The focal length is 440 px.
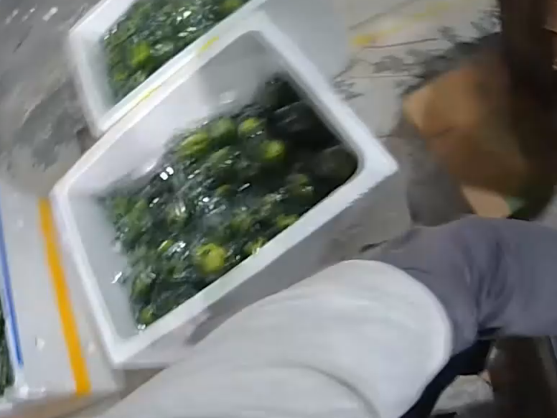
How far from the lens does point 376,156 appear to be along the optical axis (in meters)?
0.543

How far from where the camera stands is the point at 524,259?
26.2cm

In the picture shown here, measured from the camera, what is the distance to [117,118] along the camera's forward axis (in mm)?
719

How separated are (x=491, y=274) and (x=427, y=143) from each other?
20.52 inches

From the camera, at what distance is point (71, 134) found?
47.47 inches

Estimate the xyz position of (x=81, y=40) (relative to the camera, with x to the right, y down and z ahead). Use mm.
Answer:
(-418, -371, 840)

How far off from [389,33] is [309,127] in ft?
1.086

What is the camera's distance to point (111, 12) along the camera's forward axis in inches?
33.03

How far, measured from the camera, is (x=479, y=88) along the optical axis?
2.333 feet

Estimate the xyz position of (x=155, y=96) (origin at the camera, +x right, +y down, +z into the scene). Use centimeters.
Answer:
(-20.4, -19.2, 70.9)

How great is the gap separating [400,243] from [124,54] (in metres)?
0.748

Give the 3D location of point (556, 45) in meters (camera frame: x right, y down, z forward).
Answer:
(0.423, -0.245, 0.534)

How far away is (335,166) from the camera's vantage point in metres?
0.666

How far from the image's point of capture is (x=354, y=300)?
0.708 feet

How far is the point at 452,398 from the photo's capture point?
0.695 m
